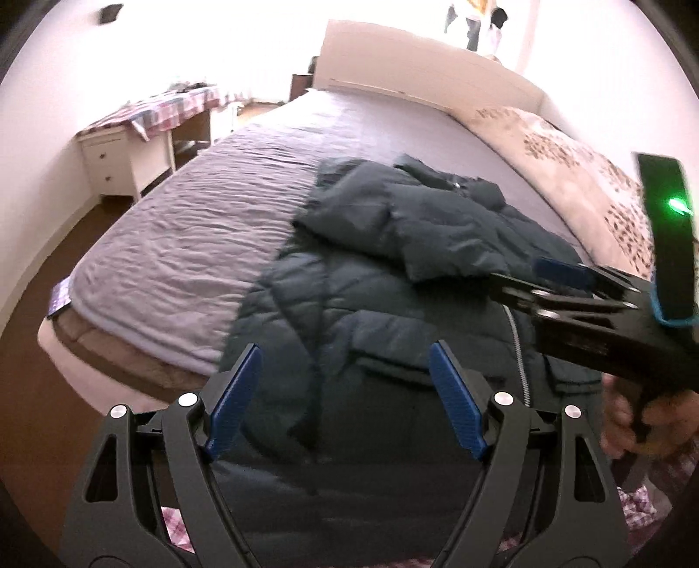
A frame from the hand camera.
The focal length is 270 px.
[INFO] nearest pick (the spot at pixel (469,197), the spot at pixel (394,423)): the spot at pixel (394,423)
[INFO] nearest pick (the spot at pixel (363,130), the spot at pixel (328,465)): the spot at pixel (328,465)
[INFO] nearest pick (the spot at pixel (161,122), the spot at pixel (501,185)): the spot at pixel (501,185)
[INFO] viewer distance to the spot at pixel (156,252): 0.274 m
